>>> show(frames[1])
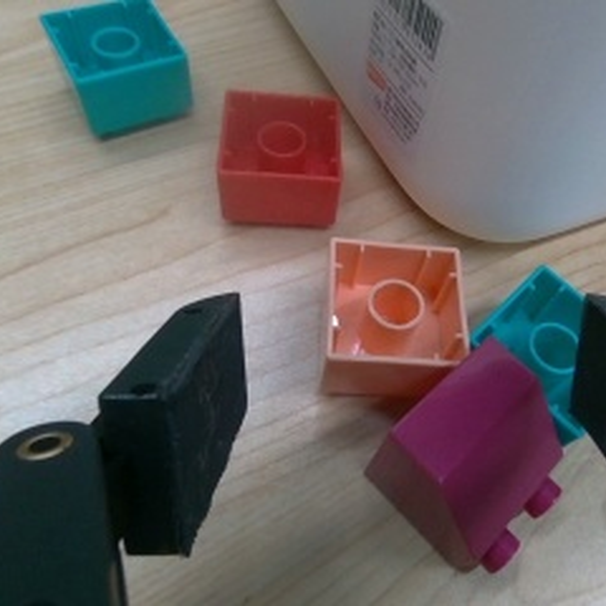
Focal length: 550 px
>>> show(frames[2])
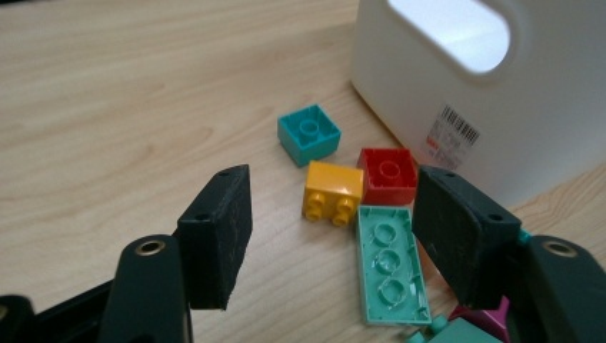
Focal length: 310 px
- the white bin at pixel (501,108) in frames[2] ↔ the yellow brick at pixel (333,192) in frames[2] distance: 8.8 cm
